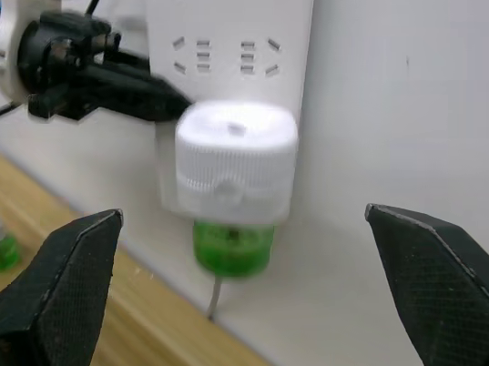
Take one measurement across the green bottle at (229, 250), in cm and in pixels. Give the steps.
Actual size ≈ 5.1 cm
Endpoints: (194, 248), (270, 253)
Size in the image = √((270 − 194)² + (253 − 248)²) = 76 px
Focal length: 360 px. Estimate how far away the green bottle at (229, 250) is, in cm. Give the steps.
Distance from the camera = focal length × actual size / size in the image = 360 × 5.1 / 76 = 24.2 cm
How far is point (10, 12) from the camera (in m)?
0.18
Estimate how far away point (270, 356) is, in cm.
36.6
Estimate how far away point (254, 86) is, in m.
0.19
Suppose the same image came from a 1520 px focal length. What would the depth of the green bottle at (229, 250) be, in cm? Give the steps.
Distance from the camera = focal length × actual size / size in the image = 1520 × 5.1 / 76 = 102.0 cm
